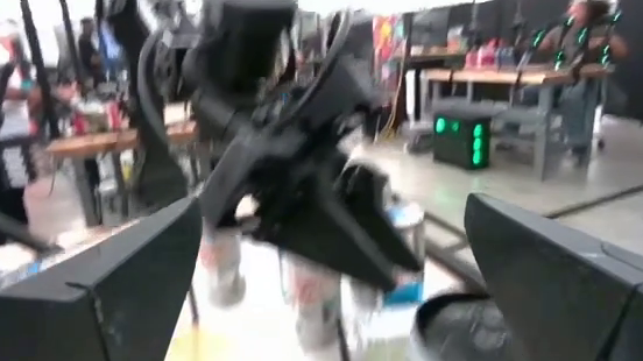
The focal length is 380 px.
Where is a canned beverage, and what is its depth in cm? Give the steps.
Location: (219, 247)
Endpoints: (204, 268), (239, 264)
Apparent size = sqrt((239 - 204)^2 + (268 - 264)^2) = 35 px
True size: about 4.4 cm
Depth = focal length * true size / apparent size = 380 * 4.4 / 35 = 47.8 cm
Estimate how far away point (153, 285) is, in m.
0.08
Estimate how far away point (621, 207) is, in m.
2.38
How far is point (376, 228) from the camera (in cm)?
27.2
